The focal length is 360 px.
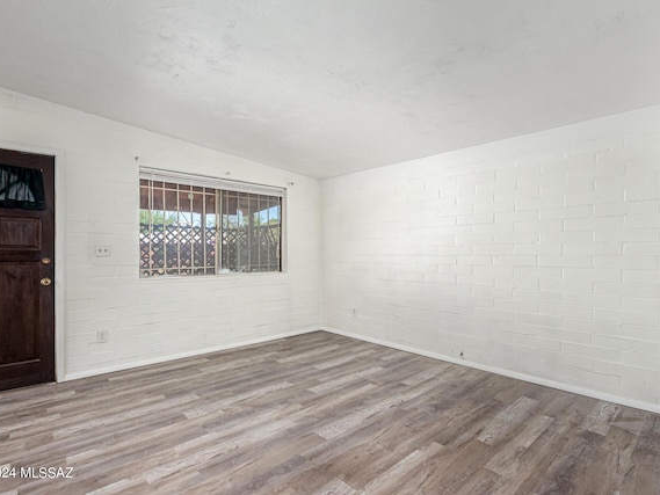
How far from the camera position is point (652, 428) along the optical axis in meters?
2.57

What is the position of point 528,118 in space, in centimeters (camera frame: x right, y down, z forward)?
(185, -120, 324)

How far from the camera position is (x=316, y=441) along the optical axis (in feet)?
8.23

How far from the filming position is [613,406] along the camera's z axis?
2.94 metres

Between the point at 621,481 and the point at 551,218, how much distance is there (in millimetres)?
2226

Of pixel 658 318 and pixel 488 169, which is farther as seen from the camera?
pixel 488 169

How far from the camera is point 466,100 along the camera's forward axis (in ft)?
9.85

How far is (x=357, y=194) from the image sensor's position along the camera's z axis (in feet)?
17.9

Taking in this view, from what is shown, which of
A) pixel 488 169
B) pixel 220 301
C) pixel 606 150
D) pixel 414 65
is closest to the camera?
pixel 414 65

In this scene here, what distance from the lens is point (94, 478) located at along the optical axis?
2.14 m

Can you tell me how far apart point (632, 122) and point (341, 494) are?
3.67 metres

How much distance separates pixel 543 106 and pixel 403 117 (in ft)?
3.97

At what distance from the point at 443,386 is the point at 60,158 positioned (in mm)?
4512

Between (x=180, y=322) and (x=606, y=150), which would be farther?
(x=180, y=322)

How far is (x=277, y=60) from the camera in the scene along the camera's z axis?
2.65 meters

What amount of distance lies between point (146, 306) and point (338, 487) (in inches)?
128

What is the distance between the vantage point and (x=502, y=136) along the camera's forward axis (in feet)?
12.1

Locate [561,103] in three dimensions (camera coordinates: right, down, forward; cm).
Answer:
(195, -121, 292)

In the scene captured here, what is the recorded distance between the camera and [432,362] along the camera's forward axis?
4230 millimetres

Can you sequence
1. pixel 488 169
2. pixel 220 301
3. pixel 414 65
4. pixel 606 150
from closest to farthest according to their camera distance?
pixel 414 65 → pixel 606 150 → pixel 488 169 → pixel 220 301

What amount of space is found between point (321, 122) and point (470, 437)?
3.12m

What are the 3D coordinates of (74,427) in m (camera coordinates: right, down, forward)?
(-1.91, 1.35, 2.77)

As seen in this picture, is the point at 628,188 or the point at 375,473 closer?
the point at 375,473
